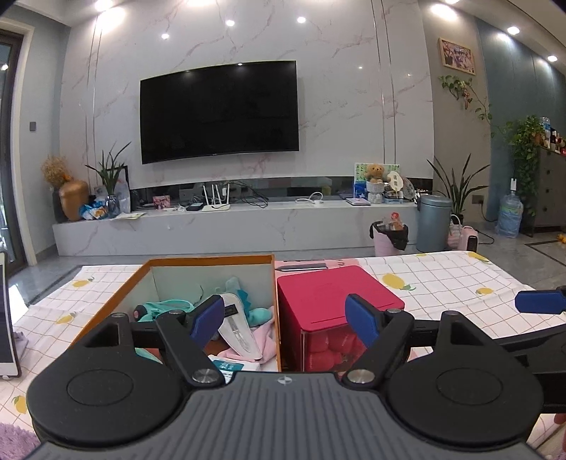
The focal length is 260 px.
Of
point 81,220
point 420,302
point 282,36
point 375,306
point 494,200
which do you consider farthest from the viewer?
point 494,200

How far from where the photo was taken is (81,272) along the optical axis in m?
0.575

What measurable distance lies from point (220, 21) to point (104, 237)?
1862 millimetres

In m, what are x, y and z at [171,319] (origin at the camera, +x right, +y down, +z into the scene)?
(-0.043, 0.032, 0.091)

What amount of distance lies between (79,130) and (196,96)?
3.789 ft

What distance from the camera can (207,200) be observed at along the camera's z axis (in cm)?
183.0

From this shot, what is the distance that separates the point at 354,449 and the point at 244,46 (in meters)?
2.071

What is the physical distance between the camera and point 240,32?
1.492m

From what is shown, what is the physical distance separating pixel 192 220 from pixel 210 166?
423mm

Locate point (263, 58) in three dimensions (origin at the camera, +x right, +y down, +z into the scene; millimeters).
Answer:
(-141, -1257, 1573)

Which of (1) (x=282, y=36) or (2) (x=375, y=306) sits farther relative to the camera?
(1) (x=282, y=36)

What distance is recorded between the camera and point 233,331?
0.347 m

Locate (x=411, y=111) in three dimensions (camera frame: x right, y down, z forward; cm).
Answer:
(99.8, -96.6, 171.8)

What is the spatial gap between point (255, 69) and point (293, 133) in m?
0.523

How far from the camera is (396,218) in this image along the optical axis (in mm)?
1463

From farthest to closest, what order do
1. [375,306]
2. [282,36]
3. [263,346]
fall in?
[282,36]
[263,346]
[375,306]

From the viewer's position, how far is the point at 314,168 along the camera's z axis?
6.081 ft

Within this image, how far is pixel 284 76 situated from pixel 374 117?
2.365 ft

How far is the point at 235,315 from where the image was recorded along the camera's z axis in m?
0.360

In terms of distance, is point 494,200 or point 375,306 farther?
point 494,200

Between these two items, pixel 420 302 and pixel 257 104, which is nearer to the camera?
pixel 420 302

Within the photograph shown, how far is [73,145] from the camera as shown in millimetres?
1661

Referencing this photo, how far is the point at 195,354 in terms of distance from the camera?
0.070 metres
